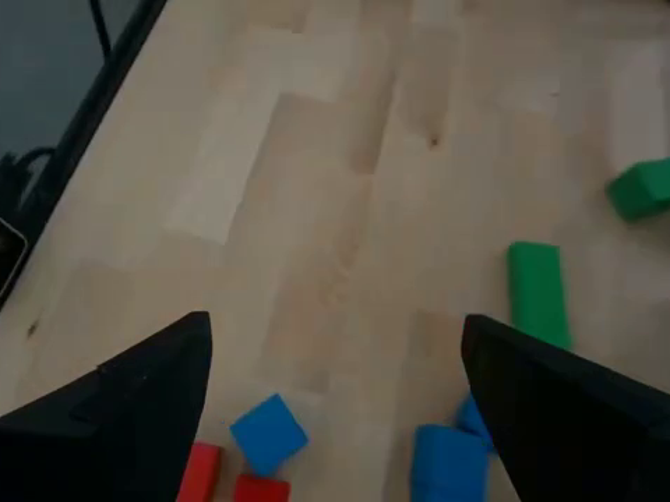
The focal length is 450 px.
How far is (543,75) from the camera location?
0.391m

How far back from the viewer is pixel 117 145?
1.033ft

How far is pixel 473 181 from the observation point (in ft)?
1.119

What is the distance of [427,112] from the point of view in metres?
0.361

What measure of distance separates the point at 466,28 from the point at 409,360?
11.61 inches

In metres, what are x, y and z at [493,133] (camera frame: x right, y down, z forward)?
(0.121, -0.091, 0.361)

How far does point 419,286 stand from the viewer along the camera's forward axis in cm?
30.3

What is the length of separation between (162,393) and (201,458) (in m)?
0.169

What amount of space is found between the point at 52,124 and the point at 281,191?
17.4cm

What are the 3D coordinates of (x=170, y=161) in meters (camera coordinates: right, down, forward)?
(-0.117, -0.064, 0.315)

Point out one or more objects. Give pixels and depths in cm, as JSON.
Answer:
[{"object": "blue block", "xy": [268, 432], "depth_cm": 22.8}]

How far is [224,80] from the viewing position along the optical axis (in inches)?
13.76

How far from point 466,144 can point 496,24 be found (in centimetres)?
13.6

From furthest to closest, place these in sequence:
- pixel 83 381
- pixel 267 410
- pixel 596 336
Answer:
pixel 596 336 > pixel 267 410 > pixel 83 381

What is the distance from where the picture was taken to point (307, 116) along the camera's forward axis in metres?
0.345

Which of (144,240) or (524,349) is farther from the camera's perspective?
(144,240)

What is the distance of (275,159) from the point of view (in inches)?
12.86

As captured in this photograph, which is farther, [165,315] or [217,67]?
[217,67]
